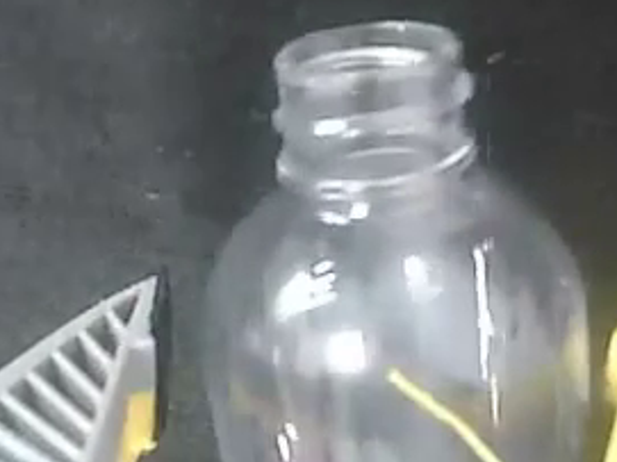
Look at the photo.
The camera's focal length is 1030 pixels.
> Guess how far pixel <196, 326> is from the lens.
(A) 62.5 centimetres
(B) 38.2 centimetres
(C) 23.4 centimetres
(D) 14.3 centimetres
(D)
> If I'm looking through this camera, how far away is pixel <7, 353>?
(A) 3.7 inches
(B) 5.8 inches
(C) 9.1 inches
(B)
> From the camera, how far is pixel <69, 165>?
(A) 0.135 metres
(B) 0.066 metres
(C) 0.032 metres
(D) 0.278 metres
(A)
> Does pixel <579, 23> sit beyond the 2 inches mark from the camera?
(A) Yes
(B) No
(A)
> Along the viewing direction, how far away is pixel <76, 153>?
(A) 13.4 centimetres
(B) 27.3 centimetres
(A)
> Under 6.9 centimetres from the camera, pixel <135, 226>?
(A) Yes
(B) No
(B)
